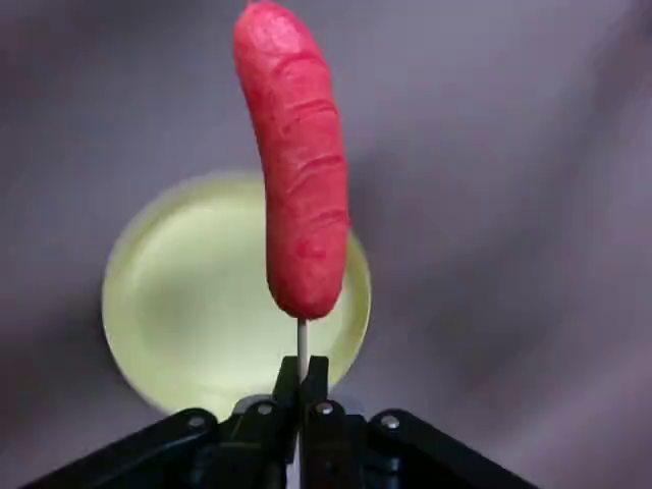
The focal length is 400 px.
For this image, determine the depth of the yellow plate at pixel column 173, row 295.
11.0 in
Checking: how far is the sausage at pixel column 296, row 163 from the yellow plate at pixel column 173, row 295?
8.0 in
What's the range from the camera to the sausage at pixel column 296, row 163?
4.4 in
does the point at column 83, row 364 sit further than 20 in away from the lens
no
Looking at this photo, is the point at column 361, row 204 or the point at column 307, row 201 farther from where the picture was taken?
the point at column 361, row 204
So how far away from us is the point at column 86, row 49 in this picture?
9.3 in
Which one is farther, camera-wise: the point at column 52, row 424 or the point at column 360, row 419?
the point at column 52, row 424
